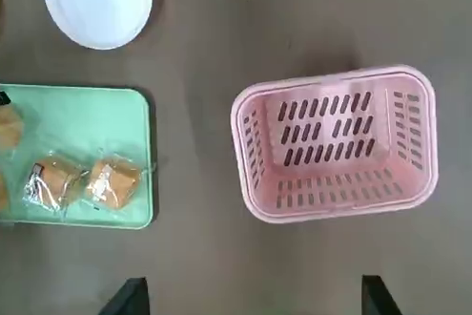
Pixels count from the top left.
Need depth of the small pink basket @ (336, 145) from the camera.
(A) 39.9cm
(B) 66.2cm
B
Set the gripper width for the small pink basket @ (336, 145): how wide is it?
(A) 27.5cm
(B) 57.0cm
A
